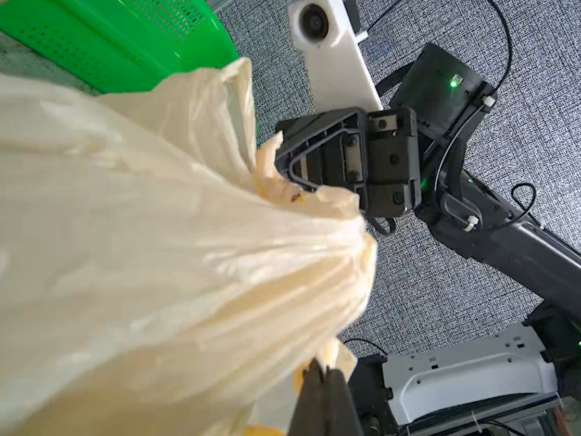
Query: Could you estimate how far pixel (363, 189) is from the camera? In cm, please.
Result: The camera is 21.4 cm from pixel (363, 189).
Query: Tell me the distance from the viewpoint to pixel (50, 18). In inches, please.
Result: Maybe 12.7 in.
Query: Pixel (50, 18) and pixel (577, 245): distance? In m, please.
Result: Straight line: 0.871 m.
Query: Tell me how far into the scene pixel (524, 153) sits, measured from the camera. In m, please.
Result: Roughly 0.647 m from the viewpoint.
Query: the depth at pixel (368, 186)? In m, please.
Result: About 0.216 m.
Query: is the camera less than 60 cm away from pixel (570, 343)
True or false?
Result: true
